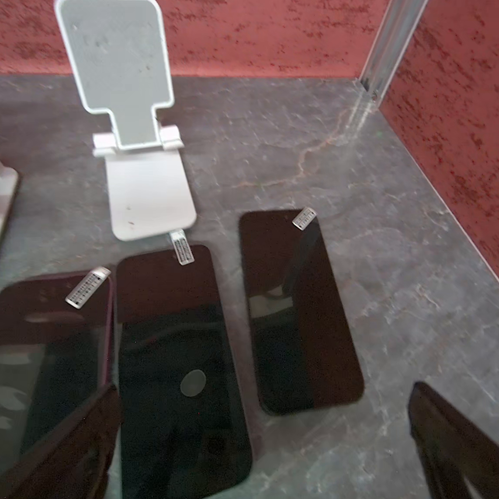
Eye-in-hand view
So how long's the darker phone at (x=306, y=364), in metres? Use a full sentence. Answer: The physical length of the darker phone at (x=306, y=364) comes to roughly 0.146 metres.
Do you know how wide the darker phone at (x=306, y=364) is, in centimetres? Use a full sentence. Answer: The span of the darker phone at (x=306, y=364) from edge to edge is 7.1 centimetres.
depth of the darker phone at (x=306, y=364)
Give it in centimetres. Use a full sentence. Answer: Measured from the camera, the darker phone at (x=306, y=364) is 19.9 centimetres away.
